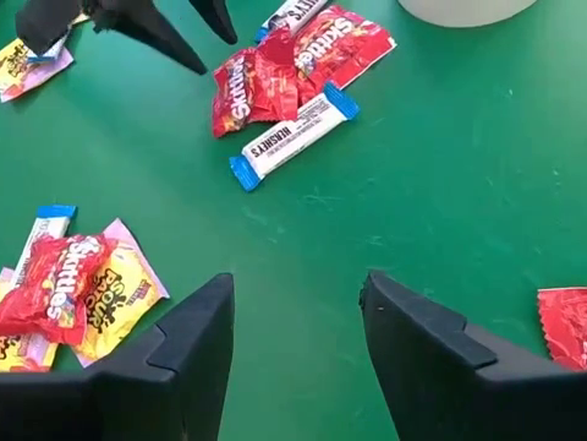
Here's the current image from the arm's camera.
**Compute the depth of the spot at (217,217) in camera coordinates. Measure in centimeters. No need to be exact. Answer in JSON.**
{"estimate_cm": 28}

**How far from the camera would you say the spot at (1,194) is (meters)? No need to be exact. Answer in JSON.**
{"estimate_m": 0.33}

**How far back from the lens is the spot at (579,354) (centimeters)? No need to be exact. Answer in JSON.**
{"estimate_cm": 20}

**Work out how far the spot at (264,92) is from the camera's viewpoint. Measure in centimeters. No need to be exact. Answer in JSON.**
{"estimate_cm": 29}

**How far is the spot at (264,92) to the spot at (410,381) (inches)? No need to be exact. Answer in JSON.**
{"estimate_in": 10}

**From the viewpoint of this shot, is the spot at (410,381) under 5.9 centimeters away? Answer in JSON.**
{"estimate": false}

